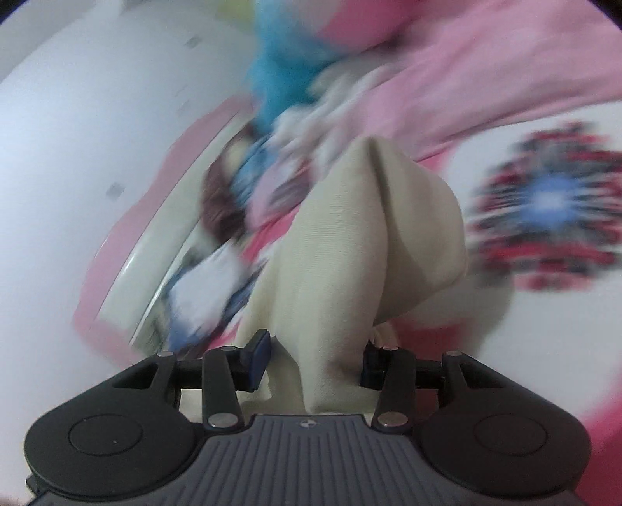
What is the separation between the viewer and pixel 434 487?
1.44 inches

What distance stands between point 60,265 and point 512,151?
5.253 ft

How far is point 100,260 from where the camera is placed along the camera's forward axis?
107.7 cm

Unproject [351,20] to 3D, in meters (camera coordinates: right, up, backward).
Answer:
(0.062, 0.368, -0.321)

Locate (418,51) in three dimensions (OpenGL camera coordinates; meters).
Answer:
(0.140, 0.276, -0.283)

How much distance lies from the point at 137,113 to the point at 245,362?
1.720m

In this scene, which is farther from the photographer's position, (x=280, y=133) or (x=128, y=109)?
(x=128, y=109)

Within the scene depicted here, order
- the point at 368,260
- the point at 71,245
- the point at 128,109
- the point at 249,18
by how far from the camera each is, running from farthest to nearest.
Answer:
the point at 249,18 > the point at 128,109 > the point at 71,245 > the point at 368,260

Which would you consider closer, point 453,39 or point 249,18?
point 453,39

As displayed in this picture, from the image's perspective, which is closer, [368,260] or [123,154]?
[368,260]

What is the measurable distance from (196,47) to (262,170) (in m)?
1.295

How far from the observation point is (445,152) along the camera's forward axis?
0.237 m

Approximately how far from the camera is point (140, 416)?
2.06 inches

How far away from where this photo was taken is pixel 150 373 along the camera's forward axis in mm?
76

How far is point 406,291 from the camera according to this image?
106 millimetres

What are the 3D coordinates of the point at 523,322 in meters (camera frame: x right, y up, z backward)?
(0.101, -0.027, -0.109)

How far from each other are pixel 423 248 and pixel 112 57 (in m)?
2.165

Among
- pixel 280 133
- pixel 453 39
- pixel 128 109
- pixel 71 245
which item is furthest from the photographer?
pixel 128 109

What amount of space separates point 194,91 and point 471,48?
65.73 inches

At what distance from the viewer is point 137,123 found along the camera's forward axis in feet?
4.057

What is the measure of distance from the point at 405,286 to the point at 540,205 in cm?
10.7

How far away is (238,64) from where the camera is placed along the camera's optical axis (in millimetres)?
1520

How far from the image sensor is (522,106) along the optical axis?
0.466 ft
